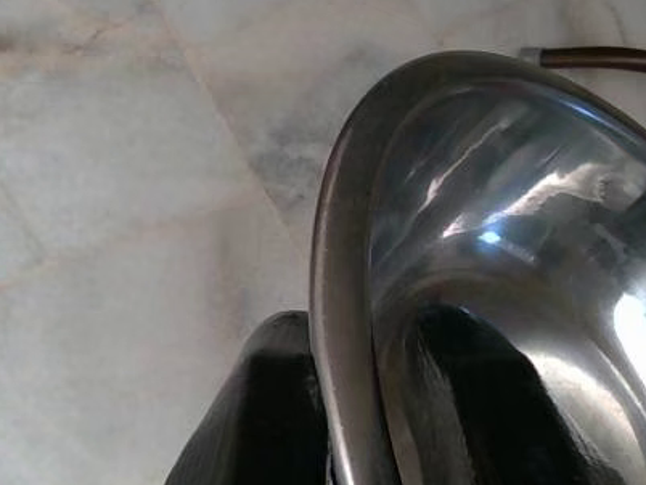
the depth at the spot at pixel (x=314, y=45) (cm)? 76.2 centimetres
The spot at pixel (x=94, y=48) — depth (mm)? 730 millimetres
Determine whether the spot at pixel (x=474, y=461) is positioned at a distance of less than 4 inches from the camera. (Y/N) Y
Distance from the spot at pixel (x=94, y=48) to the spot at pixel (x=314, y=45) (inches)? 9.5 inches
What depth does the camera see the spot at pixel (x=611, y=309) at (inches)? 7.1 inches
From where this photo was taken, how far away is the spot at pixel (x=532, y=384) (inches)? 2.9 inches
